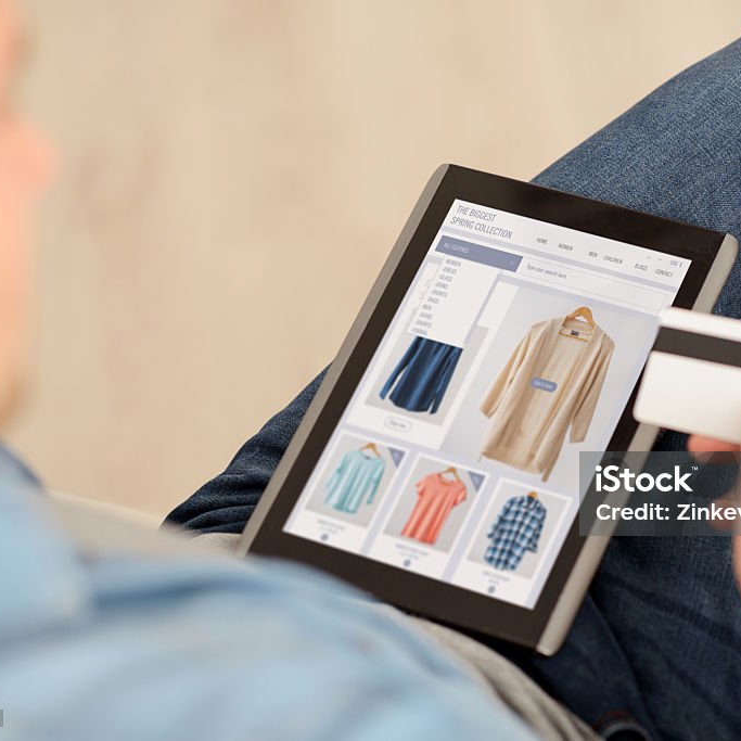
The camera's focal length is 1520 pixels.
Q1. Between the tablet and the spot at column 8, row 526, what's closest to the camera?
A1. the spot at column 8, row 526

Q2. Find which of the spot at column 168, row 607 and the white credit card at column 722, row 373 lies farther from the camera.
A2. the white credit card at column 722, row 373

Q3. The spot at column 608, row 498 is how far from the camera?
A3. 82.8 cm

Q4. How far off is the spot at column 599, row 520 from whoever took this picture?
A4. 82.3 cm

Q5. In three-dimensional space, how far apart are the tablet at column 484, row 401 and the white credit card at column 722, row 373?
A5. 15.3 cm

Q6. How far is the spot at column 608, row 498 to the spot at column 8, row 526?
A6. 34.0 cm

